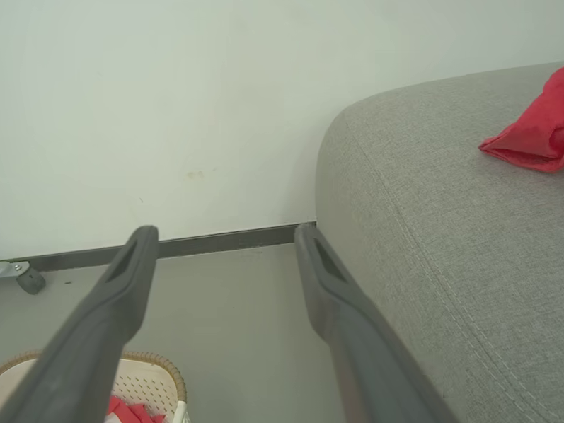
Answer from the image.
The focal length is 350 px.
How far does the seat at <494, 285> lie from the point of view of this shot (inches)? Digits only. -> 8.9
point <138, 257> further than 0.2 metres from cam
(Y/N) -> N
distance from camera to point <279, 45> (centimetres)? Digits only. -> 52.8
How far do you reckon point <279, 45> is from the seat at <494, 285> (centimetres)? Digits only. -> 44.6
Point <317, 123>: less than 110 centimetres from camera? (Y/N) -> Y
